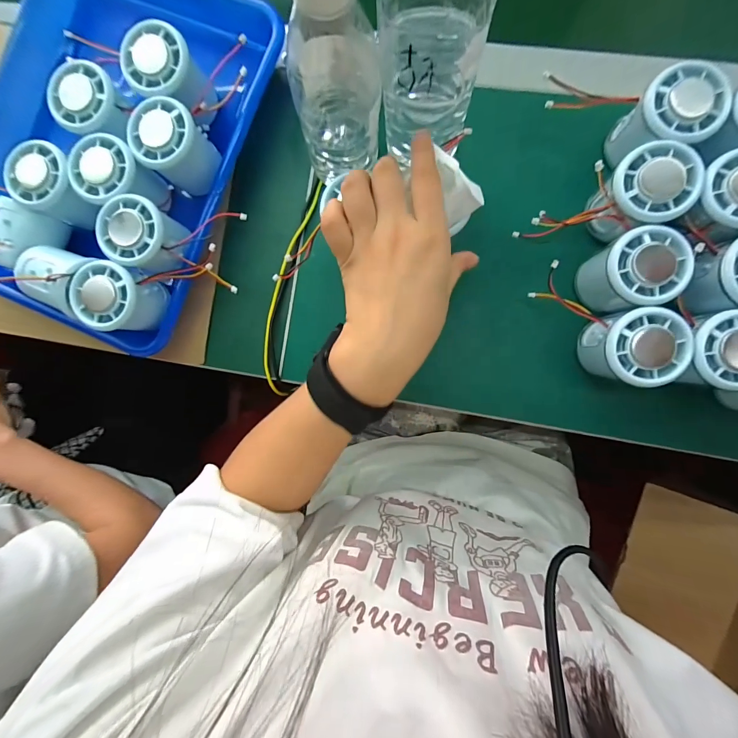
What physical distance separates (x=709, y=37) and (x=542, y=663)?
1.620 meters

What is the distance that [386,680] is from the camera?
180 millimetres

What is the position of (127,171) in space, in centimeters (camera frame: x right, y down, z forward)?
(-19.6, -16.0, 27.8)

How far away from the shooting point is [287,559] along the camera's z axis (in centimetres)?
26.3

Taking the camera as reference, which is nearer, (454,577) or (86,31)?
(454,577)

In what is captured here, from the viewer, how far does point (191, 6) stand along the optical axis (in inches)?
14.34

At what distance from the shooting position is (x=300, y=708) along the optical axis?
16.3 centimetres

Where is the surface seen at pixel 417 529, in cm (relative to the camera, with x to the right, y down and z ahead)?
(4.3, 14.1, 30.2)

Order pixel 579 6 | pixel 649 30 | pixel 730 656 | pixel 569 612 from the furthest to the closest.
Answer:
pixel 579 6
pixel 649 30
pixel 730 656
pixel 569 612

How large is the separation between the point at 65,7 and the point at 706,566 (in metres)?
0.868

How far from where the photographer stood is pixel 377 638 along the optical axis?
20.3 centimetres

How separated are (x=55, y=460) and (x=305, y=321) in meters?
0.321

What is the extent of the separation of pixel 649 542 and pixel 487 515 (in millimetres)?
232

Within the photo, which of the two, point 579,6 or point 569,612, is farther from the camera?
point 579,6

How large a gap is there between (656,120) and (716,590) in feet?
1.541

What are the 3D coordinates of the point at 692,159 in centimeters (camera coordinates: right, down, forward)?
(23.0, -14.9, 24.4)

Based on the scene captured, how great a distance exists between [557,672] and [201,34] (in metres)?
0.606

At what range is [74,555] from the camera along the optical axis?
27.9 cm

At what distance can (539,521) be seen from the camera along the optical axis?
369 millimetres

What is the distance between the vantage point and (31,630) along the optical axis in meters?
0.247

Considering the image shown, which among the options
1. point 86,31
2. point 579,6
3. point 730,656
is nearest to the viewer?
point 86,31

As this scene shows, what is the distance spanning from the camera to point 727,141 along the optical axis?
247 mm
